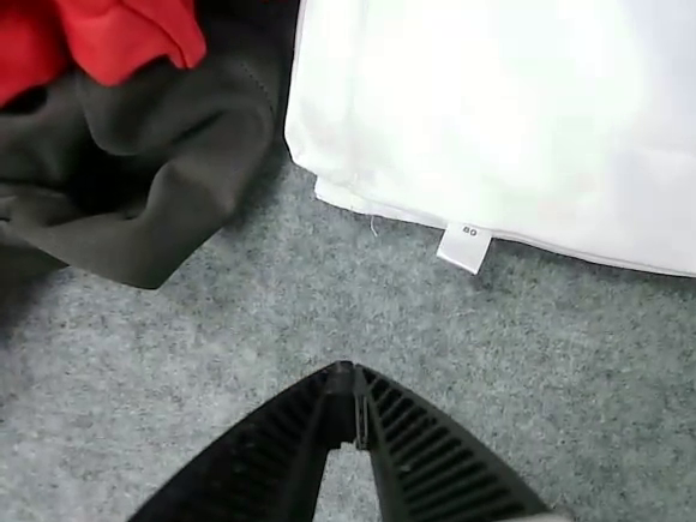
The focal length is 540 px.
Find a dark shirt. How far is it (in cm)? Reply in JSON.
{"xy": [133, 167], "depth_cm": 17.5}
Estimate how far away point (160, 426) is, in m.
0.21
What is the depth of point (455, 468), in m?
0.10
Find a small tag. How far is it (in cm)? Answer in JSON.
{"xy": [465, 247], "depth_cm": 18.6}
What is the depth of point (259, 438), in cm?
10.3
